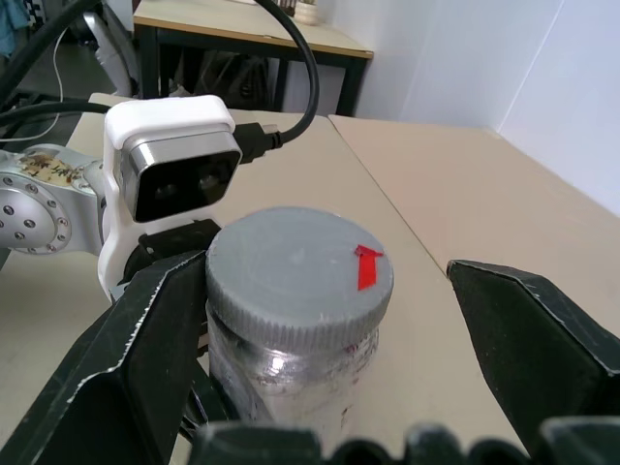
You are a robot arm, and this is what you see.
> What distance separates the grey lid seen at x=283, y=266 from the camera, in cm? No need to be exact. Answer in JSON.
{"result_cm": 9}
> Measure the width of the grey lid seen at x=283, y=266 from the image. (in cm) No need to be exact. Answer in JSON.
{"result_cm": 4}
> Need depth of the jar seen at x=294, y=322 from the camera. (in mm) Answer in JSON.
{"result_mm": 81}
